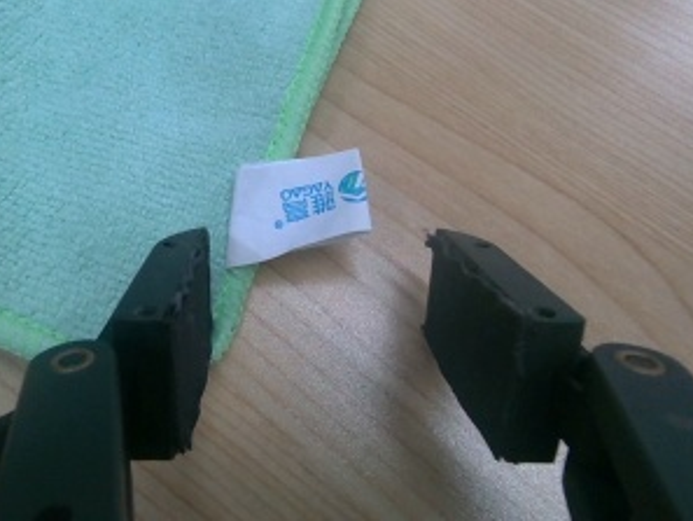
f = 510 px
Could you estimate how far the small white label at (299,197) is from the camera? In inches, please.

3.9 inches

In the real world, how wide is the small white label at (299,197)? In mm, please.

18 millimeters

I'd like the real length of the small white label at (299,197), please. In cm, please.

2.5 centimeters

